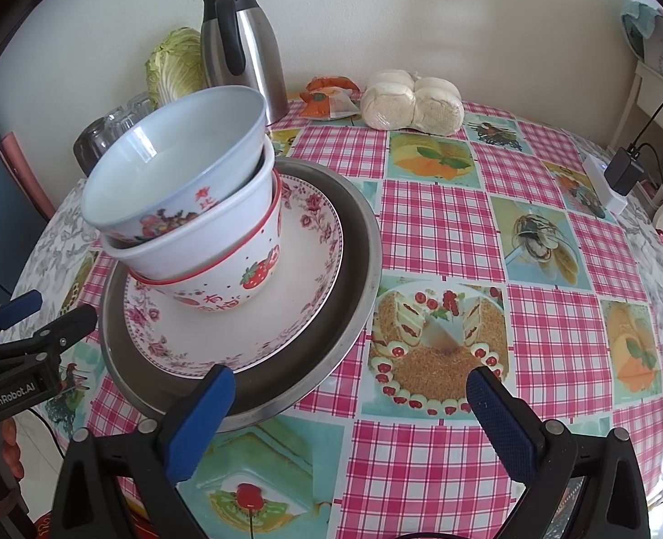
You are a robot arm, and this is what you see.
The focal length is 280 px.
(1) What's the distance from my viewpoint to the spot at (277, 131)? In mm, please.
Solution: 396 mm
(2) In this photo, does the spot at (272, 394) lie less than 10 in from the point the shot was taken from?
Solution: yes
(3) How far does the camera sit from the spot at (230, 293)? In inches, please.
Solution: 6 in
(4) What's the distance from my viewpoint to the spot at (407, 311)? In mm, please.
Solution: 215 mm
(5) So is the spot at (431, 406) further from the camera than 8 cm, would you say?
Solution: yes
